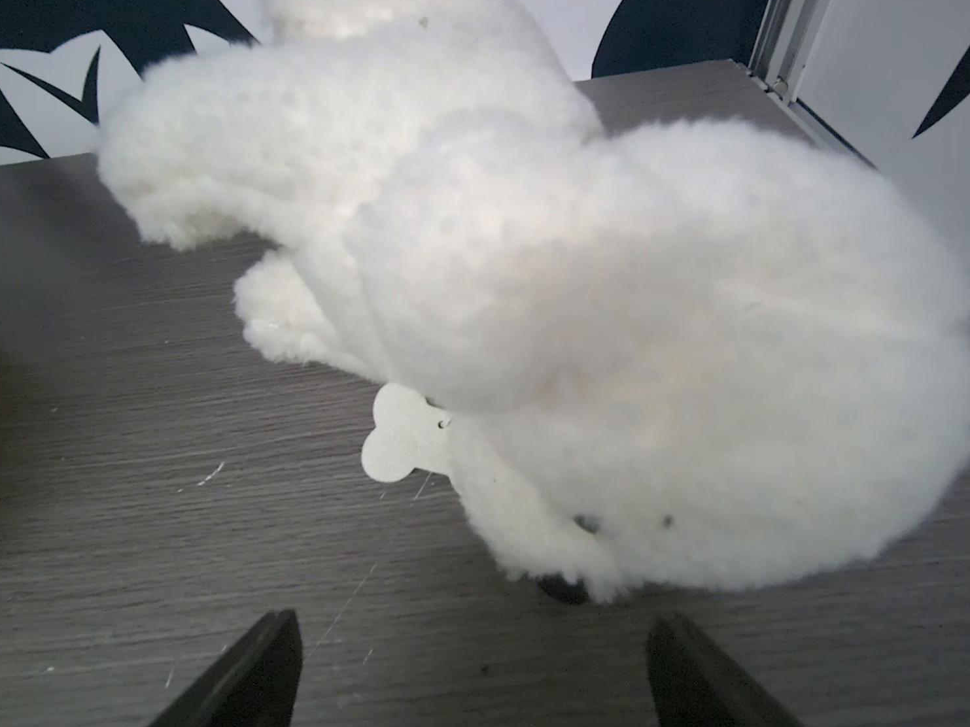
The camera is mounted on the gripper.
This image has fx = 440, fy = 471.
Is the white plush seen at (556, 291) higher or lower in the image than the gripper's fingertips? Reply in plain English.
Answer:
The white plush seen at (556, 291) is higher in the image.
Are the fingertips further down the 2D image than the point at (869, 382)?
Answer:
Yes.
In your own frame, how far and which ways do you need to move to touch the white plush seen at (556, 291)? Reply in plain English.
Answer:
0.4 in to the right, 2.7 in up and 0.2 in forward in the hand's frame.
